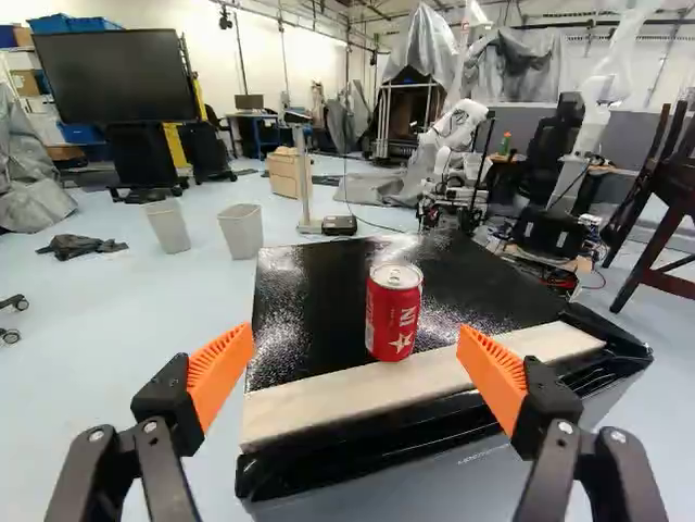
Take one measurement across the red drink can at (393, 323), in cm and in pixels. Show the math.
True span: about 11.2 cm
Edges: (392, 361), (395, 262)
Apparent span = sqrt((395 - 392)^2 + (361 - 262)^2) = 99 px
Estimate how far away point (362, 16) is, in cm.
687.3
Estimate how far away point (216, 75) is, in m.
5.645
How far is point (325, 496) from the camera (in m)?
0.231
